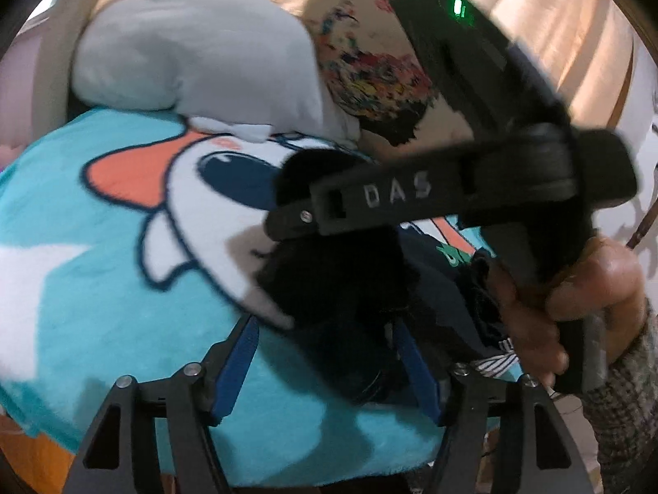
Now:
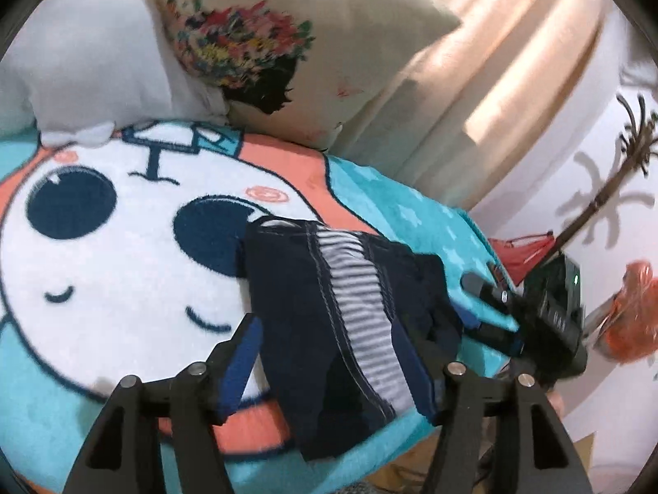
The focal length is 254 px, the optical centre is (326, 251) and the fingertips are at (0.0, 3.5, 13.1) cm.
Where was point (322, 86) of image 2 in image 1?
[440, 130]
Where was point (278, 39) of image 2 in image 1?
[416, 87]
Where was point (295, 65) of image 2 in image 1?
[425, 110]
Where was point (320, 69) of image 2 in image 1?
[442, 117]
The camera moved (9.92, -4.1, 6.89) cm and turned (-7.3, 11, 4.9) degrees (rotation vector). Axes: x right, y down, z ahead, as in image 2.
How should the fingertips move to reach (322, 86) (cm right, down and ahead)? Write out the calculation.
In image 1: (440, 130)
Lens distortion: too large to triangulate
Depth ≈ 26.1 cm
Right of the camera ≈ -0.6 cm
Down from the camera ≈ -19.9 cm
From the fingertips = (right, down, depth) - fingertips = (-0.6, -19.9, 26.1) - (0.0, 3.5, 13.1) = (-0.6, -23.4, 13.0) cm
Between the fingers? no
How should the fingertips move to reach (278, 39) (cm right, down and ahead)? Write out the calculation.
In image 1: (416, 87)
Lens distortion: too large to triangulate
Depth ≈ 19.1 cm
Right of the camera ≈ -5.1 cm
Down from the camera ≈ -21.9 cm
From the fingertips = (right, down, depth) - fingertips = (-5.1, -21.9, 19.1) - (0.0, 3.5, 13.1) = (-5.1, -25.4, 6.0) cm
Between the fingers? no
